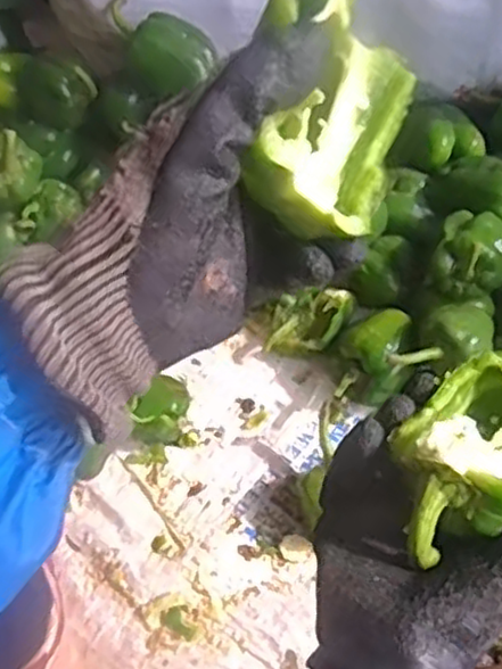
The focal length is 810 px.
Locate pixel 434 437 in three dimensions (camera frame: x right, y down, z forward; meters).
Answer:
(0.077, 0.043, 0.331)

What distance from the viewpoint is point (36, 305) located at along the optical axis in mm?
262

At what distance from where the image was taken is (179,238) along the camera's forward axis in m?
0.271

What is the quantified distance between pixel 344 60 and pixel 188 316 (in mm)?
113

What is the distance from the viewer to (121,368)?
0.913ft

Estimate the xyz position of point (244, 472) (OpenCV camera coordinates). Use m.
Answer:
(-0.007, 0.136, 0.787)

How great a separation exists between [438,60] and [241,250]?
62.4cm

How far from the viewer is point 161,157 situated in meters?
0.267

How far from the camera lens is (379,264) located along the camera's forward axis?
811mm

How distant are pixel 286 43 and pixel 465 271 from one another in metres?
0.510

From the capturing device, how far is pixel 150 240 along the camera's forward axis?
269 mm

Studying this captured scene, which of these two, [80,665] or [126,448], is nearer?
[80,665]

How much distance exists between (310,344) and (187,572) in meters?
0.255

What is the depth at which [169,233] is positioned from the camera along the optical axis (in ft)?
0.885

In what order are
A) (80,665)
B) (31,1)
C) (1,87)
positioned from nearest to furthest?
(80,665), (1,87), (31,1)

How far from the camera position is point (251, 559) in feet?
2.398

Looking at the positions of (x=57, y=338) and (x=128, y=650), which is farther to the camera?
(x=128, y=650)

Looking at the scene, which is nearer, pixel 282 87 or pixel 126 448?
pixel 282 87

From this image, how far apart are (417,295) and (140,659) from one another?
0.431 m

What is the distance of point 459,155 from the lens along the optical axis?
2.731 ft

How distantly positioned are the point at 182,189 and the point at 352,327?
556 millimetres

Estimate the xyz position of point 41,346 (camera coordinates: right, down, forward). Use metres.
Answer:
(-0.065, 0.004, 0.255)

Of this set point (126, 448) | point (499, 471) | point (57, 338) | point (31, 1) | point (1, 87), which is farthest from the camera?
point (31, 1)
